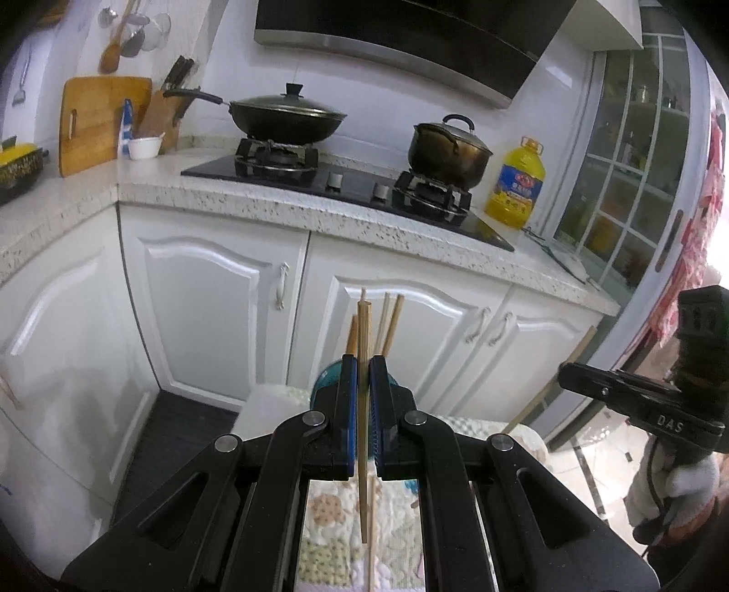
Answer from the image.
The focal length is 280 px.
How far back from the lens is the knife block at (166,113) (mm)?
558 mm from the camera.

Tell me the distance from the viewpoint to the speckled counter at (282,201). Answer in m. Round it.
0.43 m.

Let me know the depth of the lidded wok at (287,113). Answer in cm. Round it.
Looks like 51 cm.

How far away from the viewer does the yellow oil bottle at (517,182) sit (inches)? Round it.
Its depth is about 32 in.

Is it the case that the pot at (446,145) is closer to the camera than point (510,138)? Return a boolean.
true

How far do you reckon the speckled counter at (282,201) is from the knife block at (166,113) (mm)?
622 mm or so.

